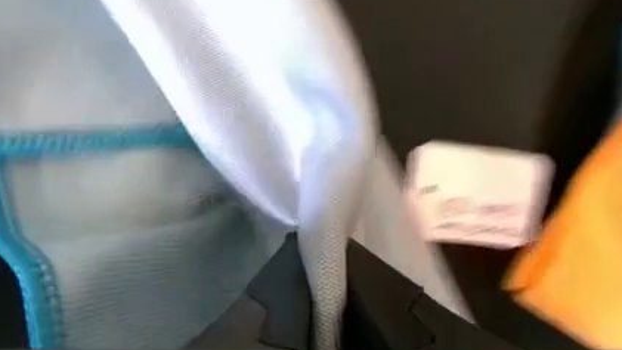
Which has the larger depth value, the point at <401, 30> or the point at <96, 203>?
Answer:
The point at <401, 30>
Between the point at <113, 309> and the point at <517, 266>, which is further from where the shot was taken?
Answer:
The point at <517, 266>
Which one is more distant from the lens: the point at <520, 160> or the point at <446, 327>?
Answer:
The point at <520, 160>
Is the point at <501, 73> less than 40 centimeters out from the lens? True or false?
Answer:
True
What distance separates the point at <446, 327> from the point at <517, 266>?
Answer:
~13.4 centimeters
